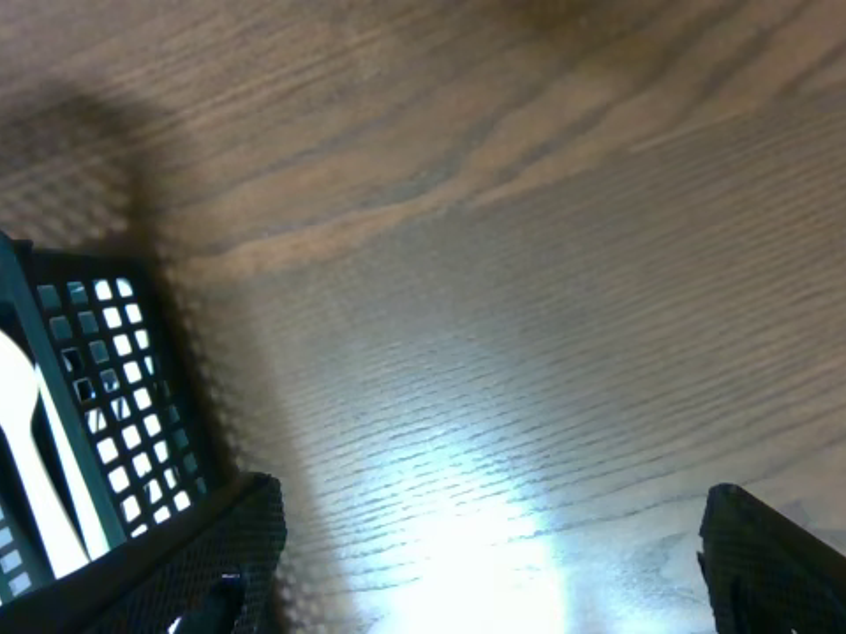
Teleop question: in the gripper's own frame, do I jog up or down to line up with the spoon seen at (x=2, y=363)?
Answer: Down.
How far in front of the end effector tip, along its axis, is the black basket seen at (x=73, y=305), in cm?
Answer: 12.5 centimetres.
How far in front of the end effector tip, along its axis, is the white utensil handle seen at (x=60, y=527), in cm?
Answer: 13.9 centimetres.
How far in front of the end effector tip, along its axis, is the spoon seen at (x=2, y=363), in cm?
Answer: 16.3 centimetres.
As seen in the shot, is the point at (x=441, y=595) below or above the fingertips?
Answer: Below.
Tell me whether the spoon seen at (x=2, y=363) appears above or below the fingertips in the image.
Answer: Above.
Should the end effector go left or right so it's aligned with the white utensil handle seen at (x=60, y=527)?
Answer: Left.
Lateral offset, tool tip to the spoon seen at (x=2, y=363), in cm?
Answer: 23.4 centimetres left.
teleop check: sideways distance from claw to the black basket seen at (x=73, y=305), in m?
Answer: 0.159 metres left.
